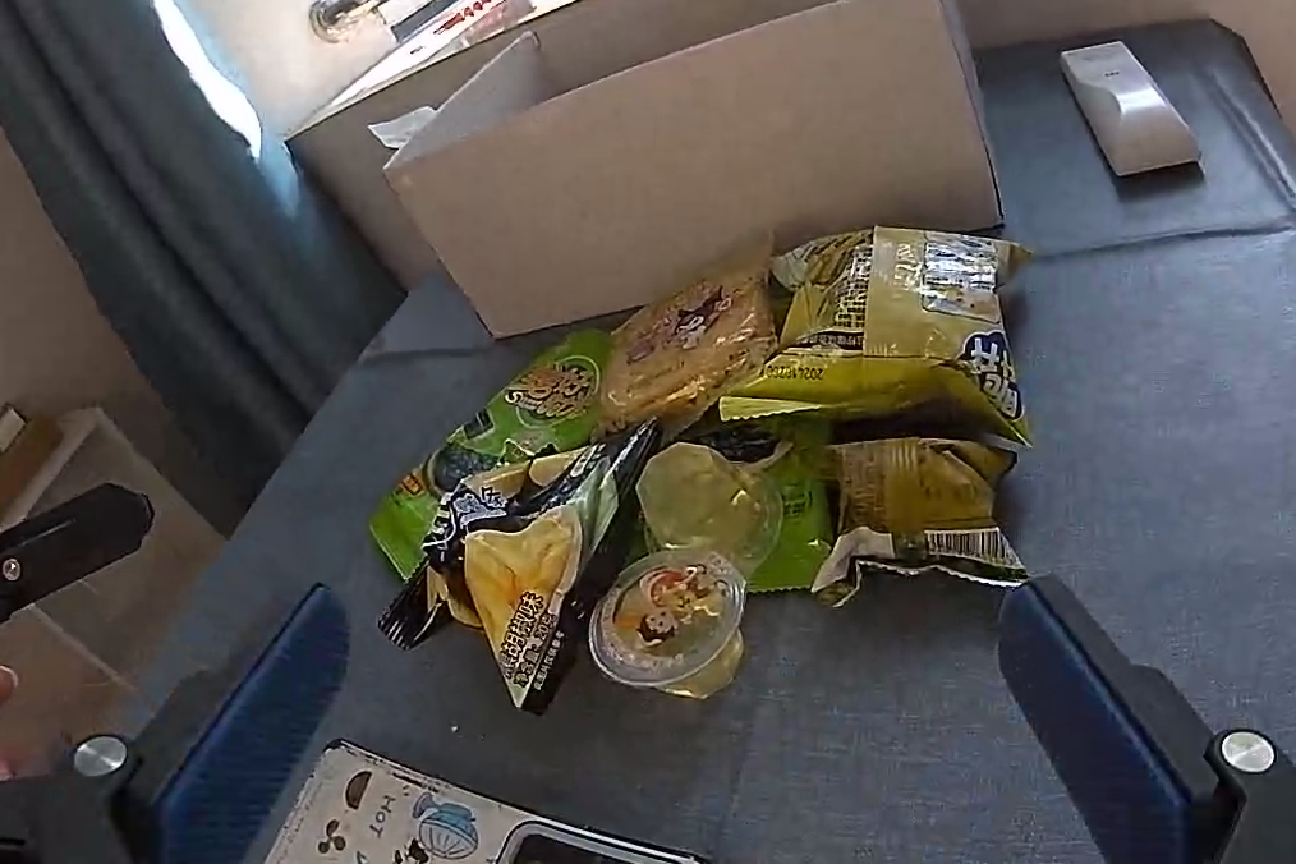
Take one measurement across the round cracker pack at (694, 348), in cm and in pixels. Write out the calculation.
Physical span: about 7.7 cm
Opposite edges: (595, 398), (775, 308)
Span in the image = sqrt((775 - 595)^2 + (398 - 308)^2) = 201 px
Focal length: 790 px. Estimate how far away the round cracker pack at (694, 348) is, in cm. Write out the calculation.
Depth = focal length * physical span / span in the image = 790 * 7.7 / 201 = 30.3 cm
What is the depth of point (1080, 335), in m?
0.261
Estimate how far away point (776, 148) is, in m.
0.329
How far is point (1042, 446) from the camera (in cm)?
23.5
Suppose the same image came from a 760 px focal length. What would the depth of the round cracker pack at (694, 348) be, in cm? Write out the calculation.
Depth = focal length * physical span / span in the image = 760 * 7.7 / 201 = 29.1 cm
